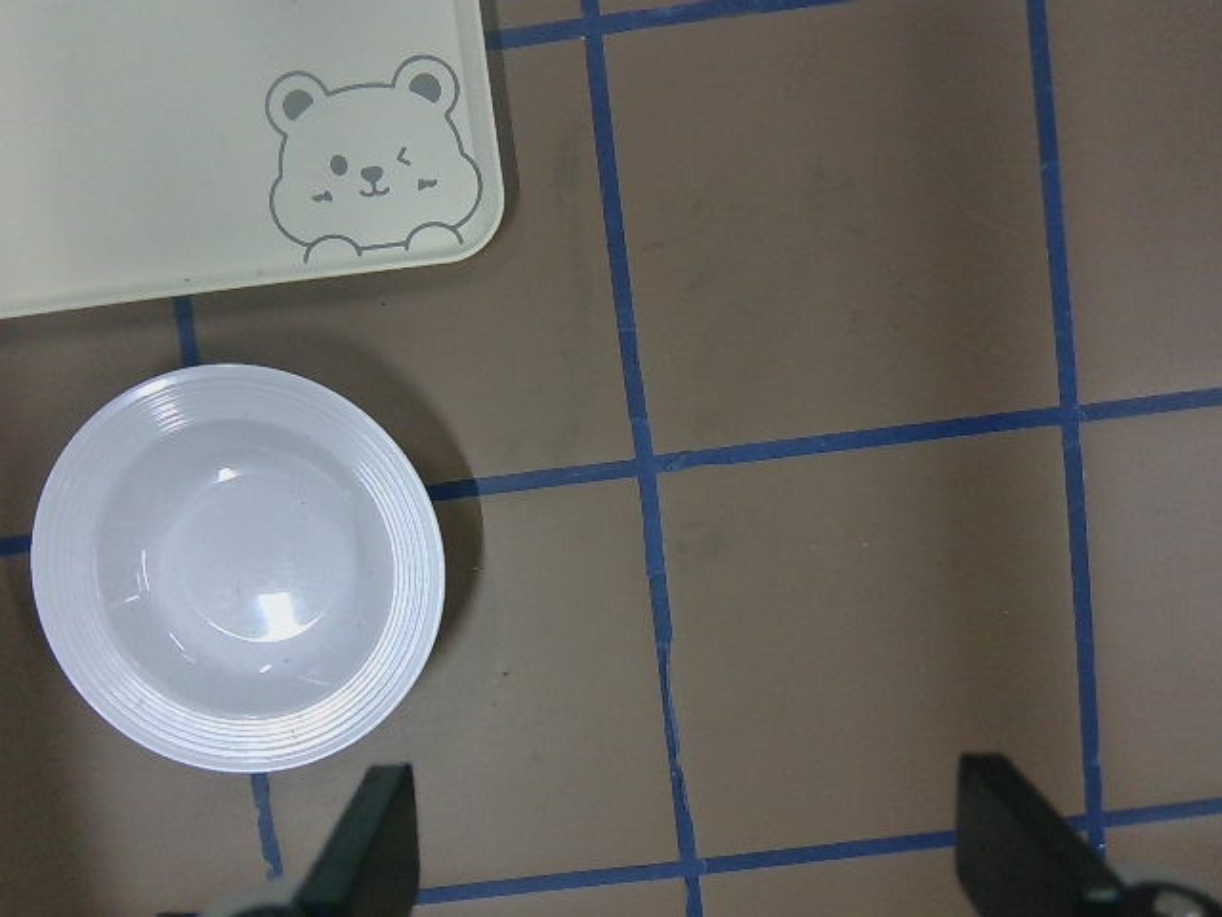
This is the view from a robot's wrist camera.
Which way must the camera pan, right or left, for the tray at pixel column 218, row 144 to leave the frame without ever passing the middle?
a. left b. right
b
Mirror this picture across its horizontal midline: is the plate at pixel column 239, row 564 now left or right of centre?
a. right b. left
b
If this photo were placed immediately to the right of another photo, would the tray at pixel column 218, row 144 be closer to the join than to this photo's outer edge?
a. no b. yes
b
